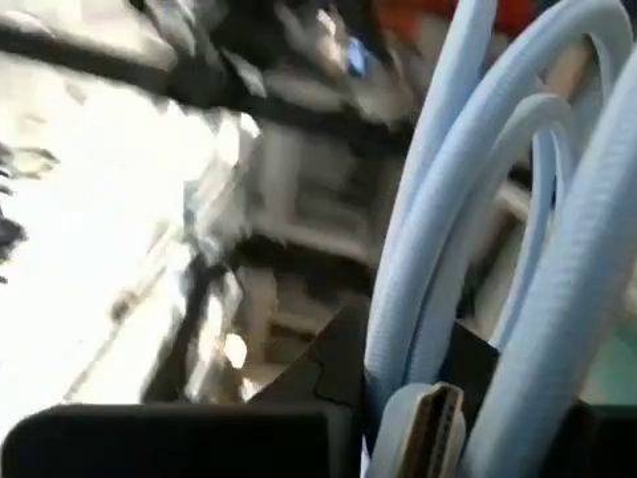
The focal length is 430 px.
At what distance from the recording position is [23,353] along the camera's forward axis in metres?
2.111

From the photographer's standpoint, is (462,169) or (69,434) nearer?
(69,434)

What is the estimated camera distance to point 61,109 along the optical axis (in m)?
2.051

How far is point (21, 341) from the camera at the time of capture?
6.876 ft

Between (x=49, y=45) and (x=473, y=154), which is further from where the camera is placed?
(x=49, y=45)

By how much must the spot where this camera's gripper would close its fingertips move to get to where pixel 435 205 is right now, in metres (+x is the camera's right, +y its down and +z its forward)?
(0.005, -0.025, -0.035)

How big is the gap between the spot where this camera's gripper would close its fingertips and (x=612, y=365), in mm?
309

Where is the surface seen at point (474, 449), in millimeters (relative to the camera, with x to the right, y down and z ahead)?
(22, 29, 58)

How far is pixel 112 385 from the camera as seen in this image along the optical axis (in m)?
2.644

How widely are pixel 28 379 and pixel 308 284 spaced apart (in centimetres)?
307.5

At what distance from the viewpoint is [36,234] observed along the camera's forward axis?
2.063 meters

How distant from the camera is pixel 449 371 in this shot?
6.8 cm

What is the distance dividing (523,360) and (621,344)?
0.369 m

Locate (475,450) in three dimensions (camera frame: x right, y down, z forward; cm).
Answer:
(2.2, 2.9, 5.7)

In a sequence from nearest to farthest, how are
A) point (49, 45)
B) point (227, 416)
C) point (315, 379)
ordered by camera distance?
point (227, 416)
point (315, 379)
point (49, 45)

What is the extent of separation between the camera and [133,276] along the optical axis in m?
2.673

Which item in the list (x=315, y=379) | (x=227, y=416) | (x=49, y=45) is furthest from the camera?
(x=49, y=45)

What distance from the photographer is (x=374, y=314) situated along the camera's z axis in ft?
0.245

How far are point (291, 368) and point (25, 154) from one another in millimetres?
2315

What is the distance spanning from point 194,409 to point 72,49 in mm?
550

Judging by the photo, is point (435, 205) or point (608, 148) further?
point (435, 205)

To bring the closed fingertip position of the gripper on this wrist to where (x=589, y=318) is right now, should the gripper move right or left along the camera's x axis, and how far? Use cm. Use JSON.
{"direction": "right", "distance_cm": 1.8}

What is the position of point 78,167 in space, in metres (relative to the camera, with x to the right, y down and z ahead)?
(-1.196, -0.355, 2.188)

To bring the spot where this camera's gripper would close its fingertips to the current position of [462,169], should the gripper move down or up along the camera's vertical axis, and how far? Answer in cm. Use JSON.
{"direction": "up", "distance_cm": 3.1}

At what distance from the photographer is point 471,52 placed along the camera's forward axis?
0.082 m
